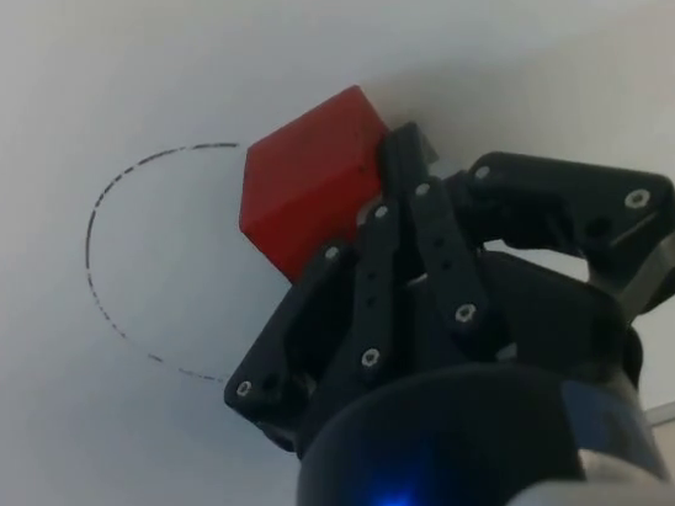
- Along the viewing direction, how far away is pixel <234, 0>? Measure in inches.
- 9.5 inches
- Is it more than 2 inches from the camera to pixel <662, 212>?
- yes
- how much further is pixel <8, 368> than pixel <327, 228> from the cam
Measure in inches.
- 5.6 inches
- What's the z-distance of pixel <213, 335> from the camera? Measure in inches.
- 13.9 inches
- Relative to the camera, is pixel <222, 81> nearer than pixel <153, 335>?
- yes
